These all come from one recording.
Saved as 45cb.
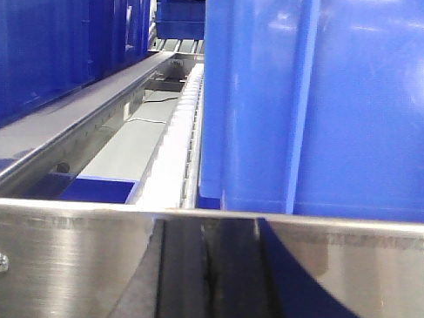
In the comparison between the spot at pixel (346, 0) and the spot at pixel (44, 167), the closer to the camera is the spot at pixel (346, 0).
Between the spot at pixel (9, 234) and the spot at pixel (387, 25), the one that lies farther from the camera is the spot at pixel (9, 234).
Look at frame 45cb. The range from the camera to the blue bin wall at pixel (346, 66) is 7.1in.
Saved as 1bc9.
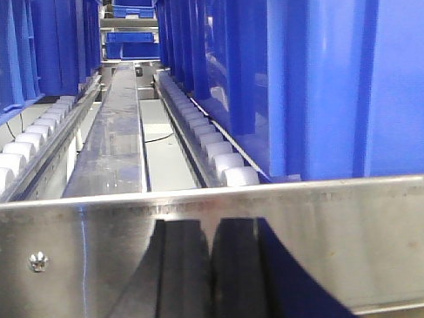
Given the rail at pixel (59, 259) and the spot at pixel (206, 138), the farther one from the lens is the spot at pixel (206, 138).
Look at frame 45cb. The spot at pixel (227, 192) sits 8.2in from the camera.
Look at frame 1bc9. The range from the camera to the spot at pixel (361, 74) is 8.6in.
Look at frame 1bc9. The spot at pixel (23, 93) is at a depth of 19.8in.
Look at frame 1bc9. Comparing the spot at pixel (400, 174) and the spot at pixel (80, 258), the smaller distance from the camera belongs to the spot at pixel (80, 258).
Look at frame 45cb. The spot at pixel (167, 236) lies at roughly 4.0in from the camera.
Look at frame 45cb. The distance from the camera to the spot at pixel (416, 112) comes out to 7.3in.
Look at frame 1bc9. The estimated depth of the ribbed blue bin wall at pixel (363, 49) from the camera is 8.4in.
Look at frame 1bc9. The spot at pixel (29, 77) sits 20.7in from the camera.
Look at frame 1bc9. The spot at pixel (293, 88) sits 9.1in from the camera.
